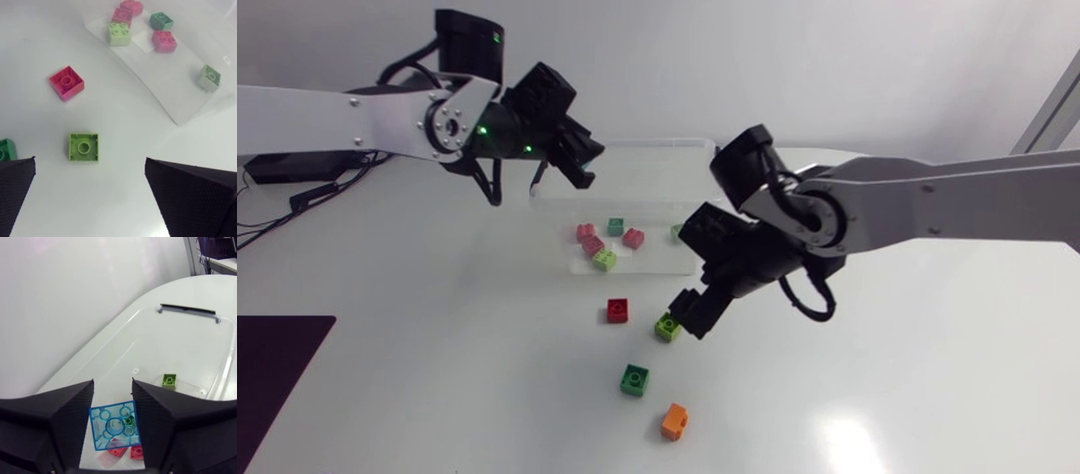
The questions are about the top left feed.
<question>Measure the width of the lime brick near (83, 147) from the image. In mm, please.</question>
<answer>Maybe 32 mm.</answer>
<question>Find the depth of the lime brick near (83, 147). In mm, please.</question>
<answer>195 mm, roughly.</answer>
